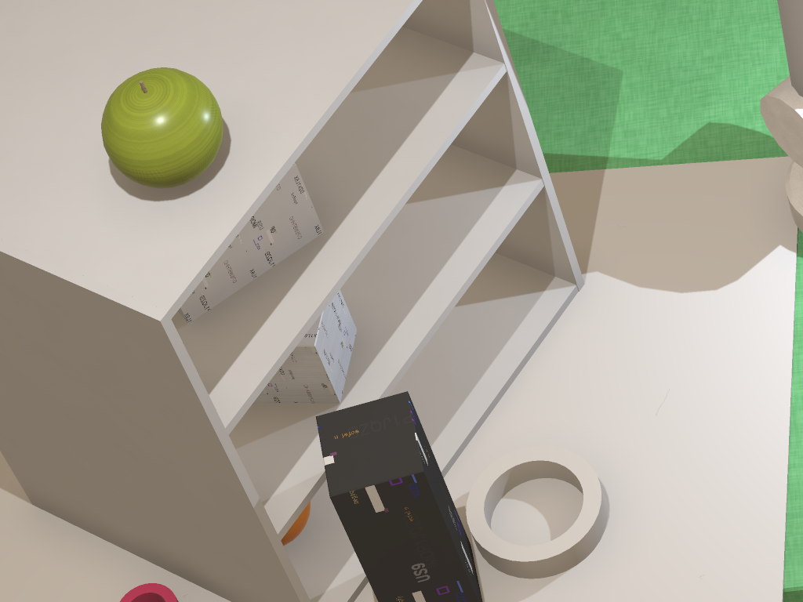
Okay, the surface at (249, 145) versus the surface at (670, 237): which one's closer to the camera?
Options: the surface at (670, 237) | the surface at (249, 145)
the surface at (249, 145)
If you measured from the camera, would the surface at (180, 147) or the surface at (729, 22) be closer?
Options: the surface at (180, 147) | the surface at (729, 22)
the surface at (180, 147)
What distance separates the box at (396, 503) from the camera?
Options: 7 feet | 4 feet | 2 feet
7 feet
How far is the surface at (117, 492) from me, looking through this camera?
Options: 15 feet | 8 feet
8 feet
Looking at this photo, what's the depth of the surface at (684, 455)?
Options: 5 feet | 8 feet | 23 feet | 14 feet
8 feet
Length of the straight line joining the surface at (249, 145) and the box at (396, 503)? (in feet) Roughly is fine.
1 foot.
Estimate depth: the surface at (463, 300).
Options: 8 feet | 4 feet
8 feet
